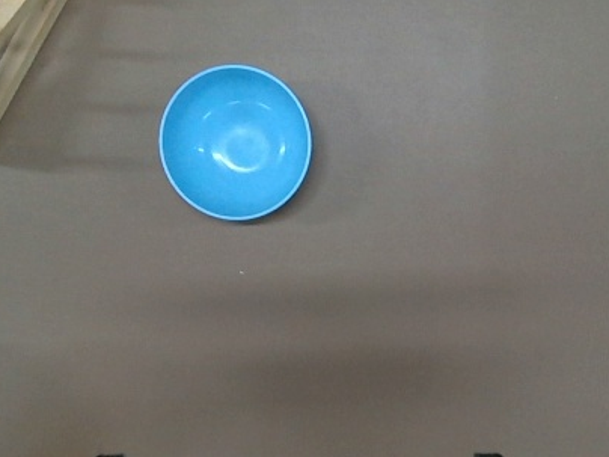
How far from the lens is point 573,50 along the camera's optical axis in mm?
530

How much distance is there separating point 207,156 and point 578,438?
462 mm

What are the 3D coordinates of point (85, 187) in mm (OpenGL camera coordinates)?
(-214, 39, -584)

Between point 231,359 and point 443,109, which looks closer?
point 443,109

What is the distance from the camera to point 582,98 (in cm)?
53.4

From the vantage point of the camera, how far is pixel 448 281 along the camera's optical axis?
1.847 ft

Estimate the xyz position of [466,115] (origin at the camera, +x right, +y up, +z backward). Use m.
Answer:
(0.153, 0.106, -0.545)

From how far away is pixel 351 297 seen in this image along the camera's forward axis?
57.3 cm

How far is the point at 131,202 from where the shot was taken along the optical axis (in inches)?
22.92

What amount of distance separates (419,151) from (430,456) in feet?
1.011

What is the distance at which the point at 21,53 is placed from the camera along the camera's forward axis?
559mm

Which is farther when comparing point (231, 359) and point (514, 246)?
point (231, 359)

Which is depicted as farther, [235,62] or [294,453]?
[294,453]

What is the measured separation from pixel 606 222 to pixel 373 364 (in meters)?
0.265

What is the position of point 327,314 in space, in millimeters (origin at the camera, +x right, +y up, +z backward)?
(24, -85, -577)

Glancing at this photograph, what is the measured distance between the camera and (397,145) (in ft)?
1.817

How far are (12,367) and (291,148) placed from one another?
1.206 feet

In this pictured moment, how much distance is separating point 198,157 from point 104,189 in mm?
105

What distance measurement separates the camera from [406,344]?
0.573 metres

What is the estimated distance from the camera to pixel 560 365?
562 mm

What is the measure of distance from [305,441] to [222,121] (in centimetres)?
32.9
